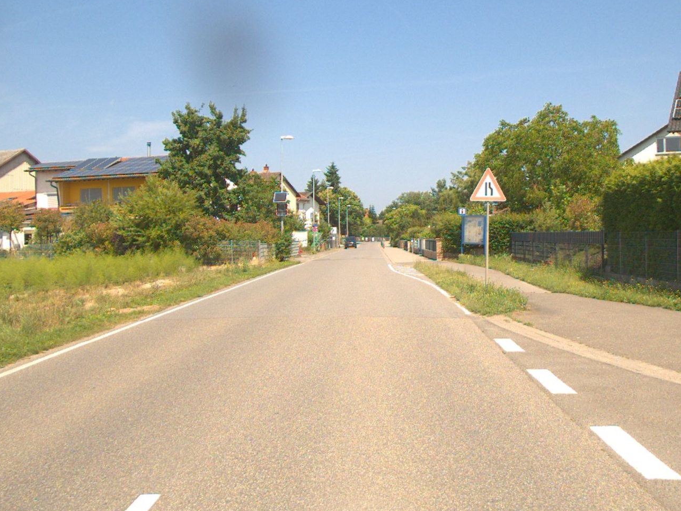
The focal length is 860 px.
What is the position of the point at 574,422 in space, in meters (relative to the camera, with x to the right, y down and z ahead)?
(1.93, 1.31, 7.02)

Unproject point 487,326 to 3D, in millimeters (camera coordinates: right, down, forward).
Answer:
(2496, 1152, 14447)

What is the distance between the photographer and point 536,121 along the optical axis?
57803 mm

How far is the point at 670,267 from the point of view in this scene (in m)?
21.8

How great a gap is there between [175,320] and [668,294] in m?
11.4

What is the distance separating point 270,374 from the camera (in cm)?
955

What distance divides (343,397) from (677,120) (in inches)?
1739

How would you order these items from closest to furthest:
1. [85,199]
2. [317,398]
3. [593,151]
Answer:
[317,398]
[593,151]
[85,199]

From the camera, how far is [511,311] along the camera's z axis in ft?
54.4

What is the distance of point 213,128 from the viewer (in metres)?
57.3

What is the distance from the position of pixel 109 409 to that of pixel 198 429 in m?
1.35

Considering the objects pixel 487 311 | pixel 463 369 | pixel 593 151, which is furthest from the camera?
pixel 593 151

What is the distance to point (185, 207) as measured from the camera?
4707cm

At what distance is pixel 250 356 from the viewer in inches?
434

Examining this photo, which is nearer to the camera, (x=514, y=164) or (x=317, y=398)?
(x=317, y=398)

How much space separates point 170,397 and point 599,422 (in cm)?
403

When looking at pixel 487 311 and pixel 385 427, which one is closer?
pixel 385 427

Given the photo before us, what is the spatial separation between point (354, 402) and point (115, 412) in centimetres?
214

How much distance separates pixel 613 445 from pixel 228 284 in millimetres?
22630

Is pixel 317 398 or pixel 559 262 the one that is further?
pixel 559 262

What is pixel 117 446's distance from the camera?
6457 millimetres

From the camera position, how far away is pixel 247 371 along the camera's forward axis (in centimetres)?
991

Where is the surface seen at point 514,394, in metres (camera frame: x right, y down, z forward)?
(1.68, 1.28, 8.19)
